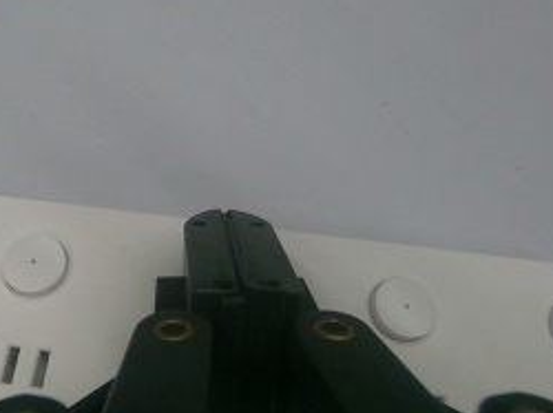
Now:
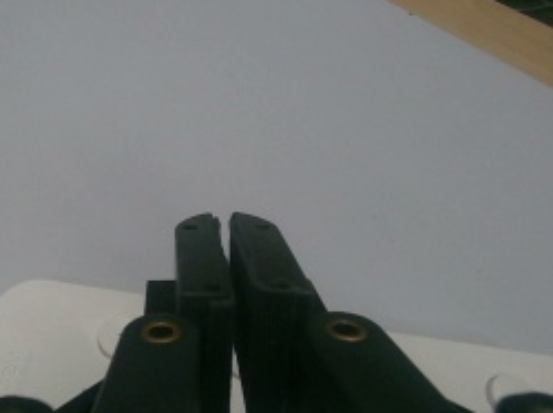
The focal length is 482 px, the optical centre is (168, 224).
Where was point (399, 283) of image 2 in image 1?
[415, 189]
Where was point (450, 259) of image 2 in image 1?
[478, 158]
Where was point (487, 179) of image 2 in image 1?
[523, 60]
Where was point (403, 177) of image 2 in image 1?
[419, 58]
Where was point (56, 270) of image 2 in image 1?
out of view
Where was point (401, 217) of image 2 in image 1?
[417, 107]
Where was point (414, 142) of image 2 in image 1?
[432, 15]
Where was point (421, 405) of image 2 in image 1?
on the gripper
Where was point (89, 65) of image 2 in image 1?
out of view
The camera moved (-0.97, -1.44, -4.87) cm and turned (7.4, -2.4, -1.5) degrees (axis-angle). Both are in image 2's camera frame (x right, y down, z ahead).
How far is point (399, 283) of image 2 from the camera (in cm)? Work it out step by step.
Match in image 1: (415, 189)
Lens distortion: small
With the camera's turn undone = (415, 189) rotated by (-7.4, 2.4, 1.5) degrees = (441, 258)
Shift in x = 441 - 399 = 42 px
Pixels from centre = 441 - 168 = 273 px
Depth = (focal length · move right - pixels from centre · move ahead) / shift = (482 · (-0.97) - 273 · (-4.87)) / 42 = (-467.54 - (-1329.51)) / 42 = 861.97 / 42 = 20.5 cm
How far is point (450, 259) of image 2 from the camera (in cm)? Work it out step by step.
Match in image 1: (478, 158)
Lens distortion: small
With the camera's turn undone = (478, 158) rotated by (-7.4, 2.4, 1.5) degrees = (505, 228)
Shift in x = 505 - 450 = 55 px
Pixels from centre = 505 - 168 = 337 px
Depth = (focal length · move right - pixels from centre · move ahead) / shift = (482 · (-0.97) - 337 · (-4.87)) / 55 = (-467.54 - (-1641.19)) / 55 = 1173.65 / 55 = 21.3 cm
